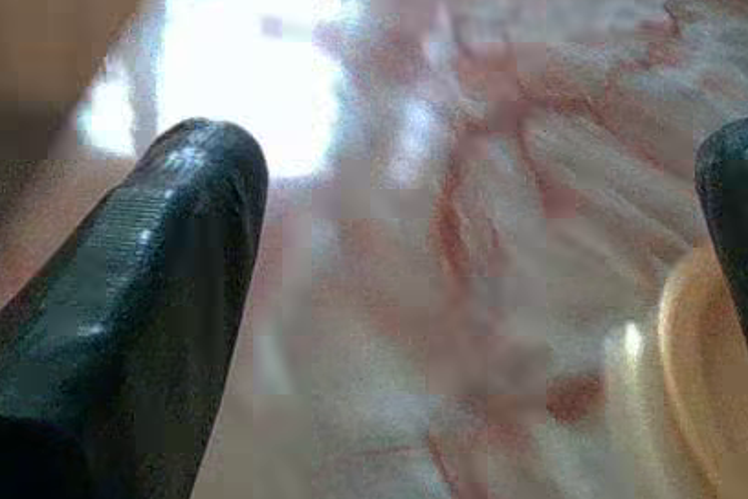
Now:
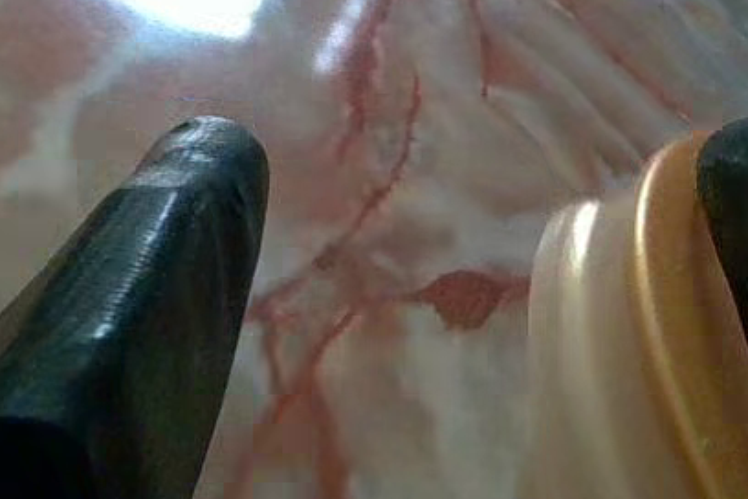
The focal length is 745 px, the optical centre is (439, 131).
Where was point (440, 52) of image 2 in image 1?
[506, 200]
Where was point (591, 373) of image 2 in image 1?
[649, 442]
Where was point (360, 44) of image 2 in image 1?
[444, 214]
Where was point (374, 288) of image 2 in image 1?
[500, 407]
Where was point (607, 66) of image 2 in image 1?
[646, 168]
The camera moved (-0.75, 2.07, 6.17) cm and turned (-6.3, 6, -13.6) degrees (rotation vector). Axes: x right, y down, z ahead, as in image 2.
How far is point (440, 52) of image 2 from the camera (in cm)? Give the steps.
Match in image 1: (506, 200)
Lens distortion: small
Corrected for the turn = (506, 200) rotated by (6.3, -6, 13.6) degrees = (420, 123)
Shift in y = 123 − 52 = 71 px
Pixels from centre = 123 − 131 = -8 px
Depth = (focal length × move down − pixels from centre × move ahead) ÷ shift = (745 × 2.07 − (-8) × 6.17) ÷ 71 = (1542.15 − (-49.36)) ÷ 71 = 1591.51 ÷ 71 = 22.4 cm
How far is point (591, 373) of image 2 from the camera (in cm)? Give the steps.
Match in image 1: (649, 442)
Lens distortion: small
Corrected for the turn = (649, 442) rotated by (6.3, -6, 13.6) degrees = (496, 374)
Shift in x = 496 − 591 = -95 px
Pixels from centre = 496 − 439 = 57 px
Depth = (focal length × move right − pixels from centre × move ahead) ÷ shift = (745 × (-0.75) − 57 × 6.17) ÷ (-95) = (-558.75 − 351.69) ÷ (-95) = -910.44 ÷ (-95) = 9.6 cm
